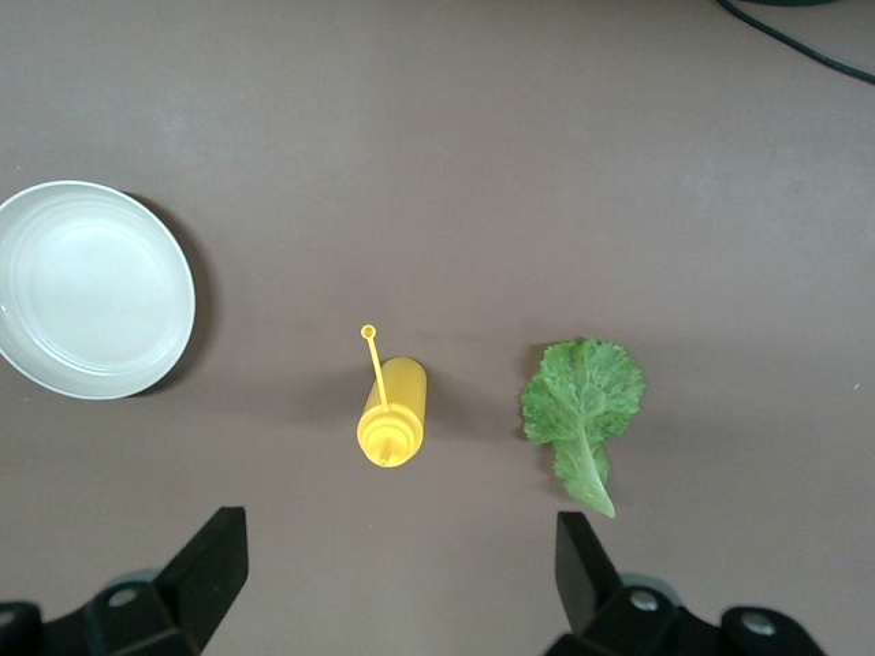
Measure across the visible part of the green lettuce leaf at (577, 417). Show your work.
Physical size: about 14.0 cm
Edge pixels: (562, 479), (597, 340)
Size in pixels = sqrt((597 - 562)^2 + (479 - 340)^2) = 143 px
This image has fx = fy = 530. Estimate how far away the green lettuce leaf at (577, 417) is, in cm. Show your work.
Distance = focal length * physical size / size in pixels = 530 * 14.0 / 143 = 51.9 cm
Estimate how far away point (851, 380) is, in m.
0.52
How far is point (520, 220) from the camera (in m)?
0.49
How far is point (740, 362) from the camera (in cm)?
51.6
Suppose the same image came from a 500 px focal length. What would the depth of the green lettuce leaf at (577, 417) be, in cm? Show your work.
Distance = focal length * physical size / size in pixels = 500 * 14.0 / 143 = 49.0 cm
